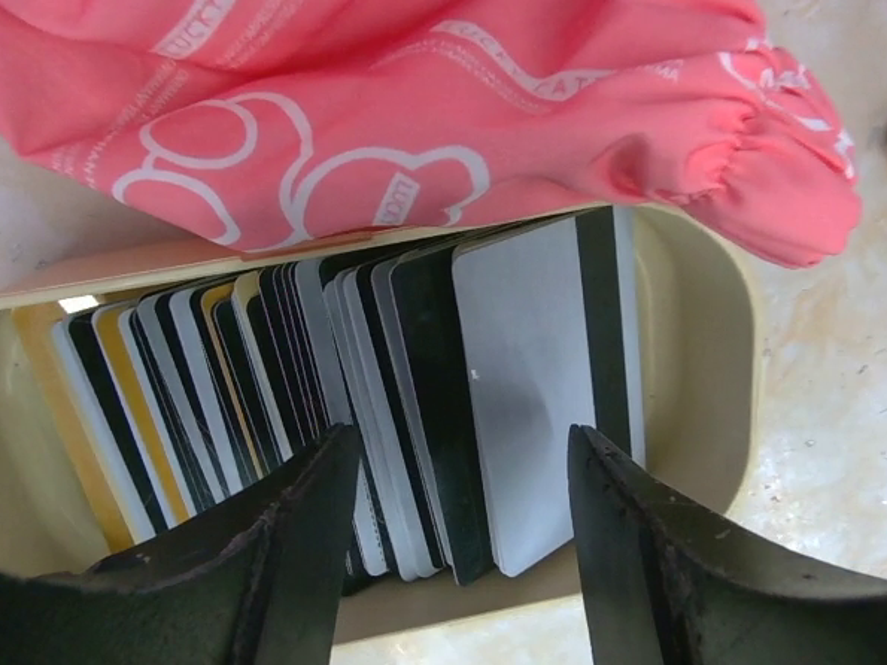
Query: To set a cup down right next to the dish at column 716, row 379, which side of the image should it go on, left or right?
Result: right
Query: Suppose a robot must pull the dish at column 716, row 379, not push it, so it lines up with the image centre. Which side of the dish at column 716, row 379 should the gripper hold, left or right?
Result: left
